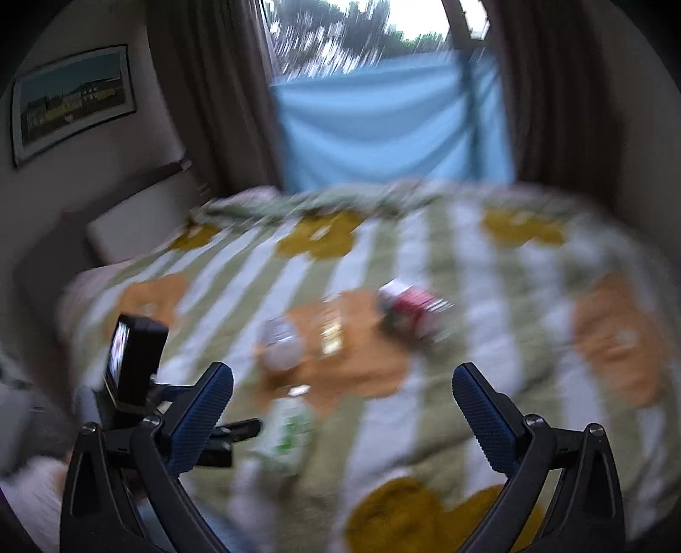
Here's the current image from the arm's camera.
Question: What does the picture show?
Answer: A blurry view of a bedroom with a few small containers on a striped floral bedspread, a window partly covered by light blue fabric, and black gripper jaws in front.

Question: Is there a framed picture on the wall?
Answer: Yes, on the left wall.

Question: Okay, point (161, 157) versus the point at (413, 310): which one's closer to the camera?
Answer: the point at (413, 310)

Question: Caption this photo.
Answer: A gripper reaches over a striped, flowery bedspread with several small items on it.

